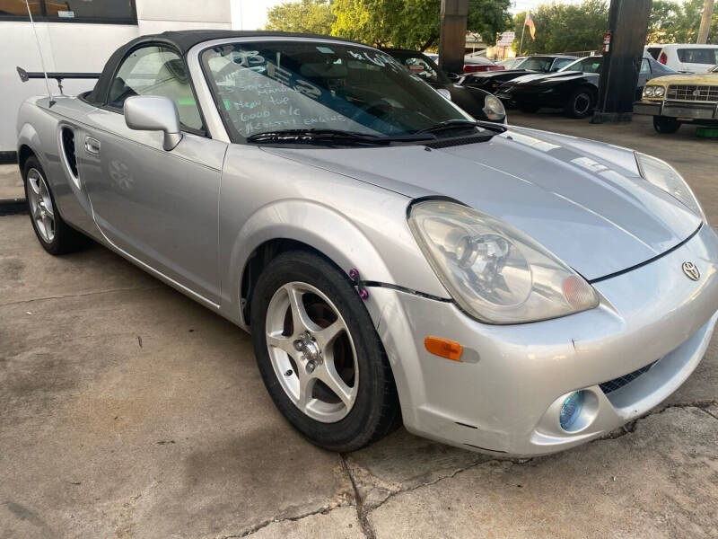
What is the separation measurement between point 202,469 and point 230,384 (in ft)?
1.83

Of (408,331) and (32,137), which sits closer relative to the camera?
(408,331)

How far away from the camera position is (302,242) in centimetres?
200

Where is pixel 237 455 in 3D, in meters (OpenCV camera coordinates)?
(-0.43, 0.65, 2.09)

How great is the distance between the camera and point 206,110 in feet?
8.00

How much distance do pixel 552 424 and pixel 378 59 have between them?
7.22 feet

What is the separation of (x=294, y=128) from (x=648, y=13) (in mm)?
11941

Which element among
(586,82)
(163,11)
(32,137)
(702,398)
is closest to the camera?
(702,398)

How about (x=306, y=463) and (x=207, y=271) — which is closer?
(x=306, y=463)

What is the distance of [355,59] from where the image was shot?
2990 mm

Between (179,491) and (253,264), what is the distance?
2.72 ft

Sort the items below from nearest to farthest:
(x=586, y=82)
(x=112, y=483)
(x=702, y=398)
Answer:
(x=112, y=483), (x=702, y=398), (x=586, y=82)

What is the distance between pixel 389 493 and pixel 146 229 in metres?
1.66

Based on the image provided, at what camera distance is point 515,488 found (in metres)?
1.95

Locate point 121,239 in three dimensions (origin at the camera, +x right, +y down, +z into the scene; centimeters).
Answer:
(-121, -15, 304)

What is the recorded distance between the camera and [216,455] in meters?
2.10

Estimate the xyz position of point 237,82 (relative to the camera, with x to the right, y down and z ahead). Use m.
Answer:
(-0.51, -0.79, 2.51)

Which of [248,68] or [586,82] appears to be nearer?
[248,68]

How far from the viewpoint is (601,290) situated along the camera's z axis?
172 cm

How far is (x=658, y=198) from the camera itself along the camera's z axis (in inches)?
93.1

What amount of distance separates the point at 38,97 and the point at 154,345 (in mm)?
2170

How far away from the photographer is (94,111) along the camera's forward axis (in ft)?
10.6

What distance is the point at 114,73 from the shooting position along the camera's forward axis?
3.36 metres
